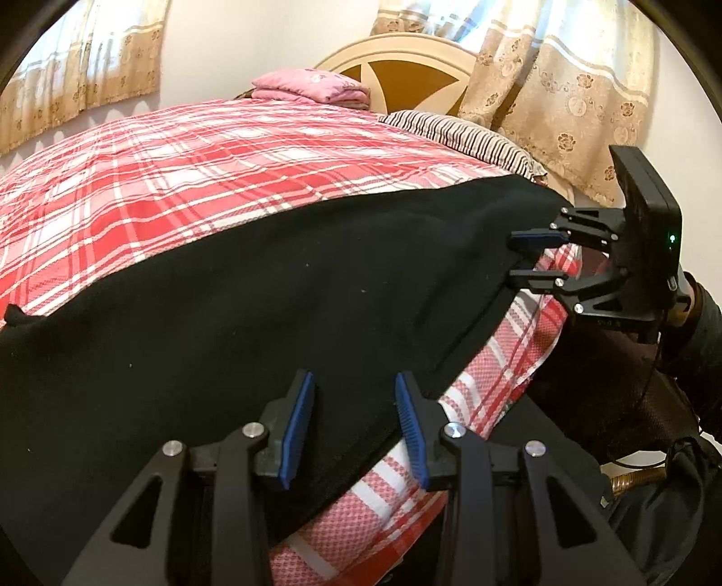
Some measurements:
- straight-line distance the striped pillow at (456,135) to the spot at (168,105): 192 centimetres.
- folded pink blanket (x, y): (312,88)
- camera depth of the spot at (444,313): 16 centimetres.
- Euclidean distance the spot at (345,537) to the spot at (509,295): 19 centimetres.
